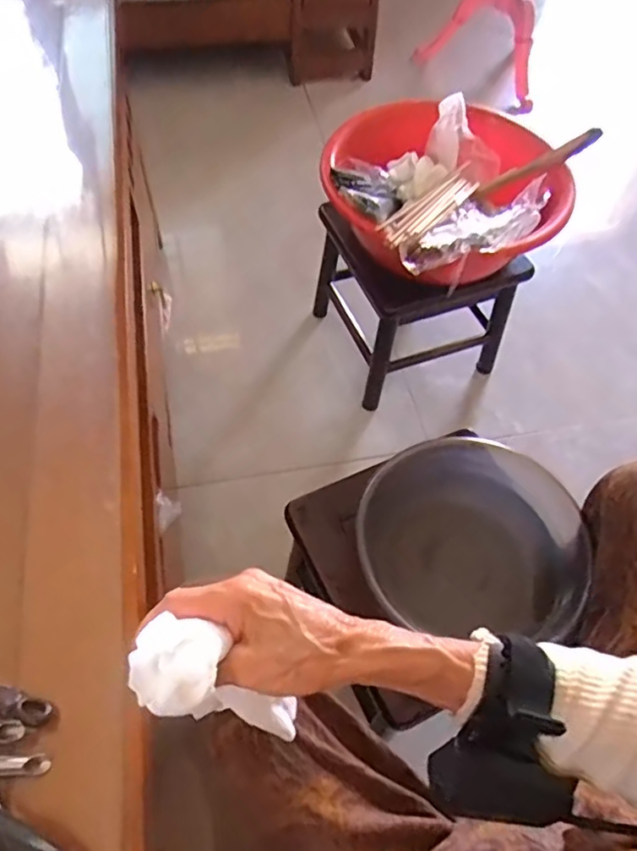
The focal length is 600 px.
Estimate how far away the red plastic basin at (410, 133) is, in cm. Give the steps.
Opposite edges: (322, 188), (575, 188)
True span ≈ 37.4 cm
Span in the image = 575 - 322 = 253 px
Depth = focal length × true span / span in the image = 600 × 37.4 / 253 = 88.7 cm
